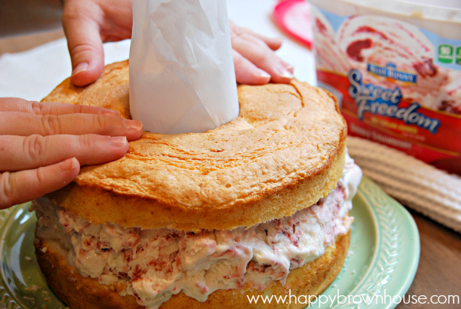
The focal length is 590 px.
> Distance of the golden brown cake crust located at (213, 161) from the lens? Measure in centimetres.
41.1
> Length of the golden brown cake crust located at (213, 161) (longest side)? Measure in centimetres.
21.0
